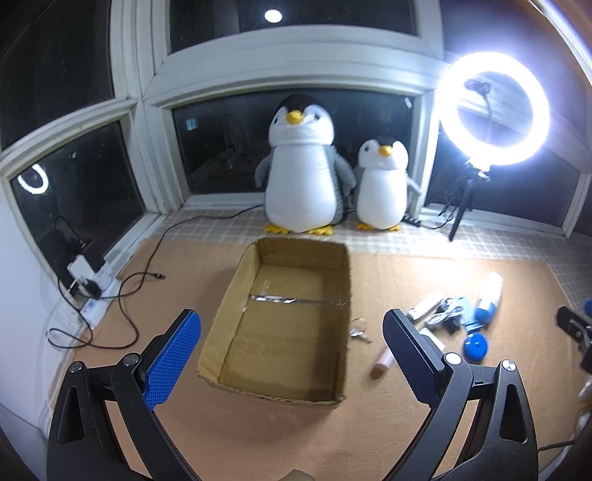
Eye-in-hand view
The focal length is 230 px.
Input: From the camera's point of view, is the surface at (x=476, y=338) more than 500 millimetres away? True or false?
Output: false
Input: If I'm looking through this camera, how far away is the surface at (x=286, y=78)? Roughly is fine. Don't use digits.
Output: three hundred eighty-three millimetres
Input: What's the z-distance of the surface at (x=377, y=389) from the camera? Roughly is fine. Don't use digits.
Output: two hundred thirty-nine millimetres
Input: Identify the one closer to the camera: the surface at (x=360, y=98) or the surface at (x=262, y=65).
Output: the surface at (x=262, y=65)
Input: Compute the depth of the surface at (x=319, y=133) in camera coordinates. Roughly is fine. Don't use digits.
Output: three hundred ninety-nine millimetres
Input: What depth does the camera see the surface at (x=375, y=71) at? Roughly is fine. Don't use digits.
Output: three hundred thirty-two millimetres
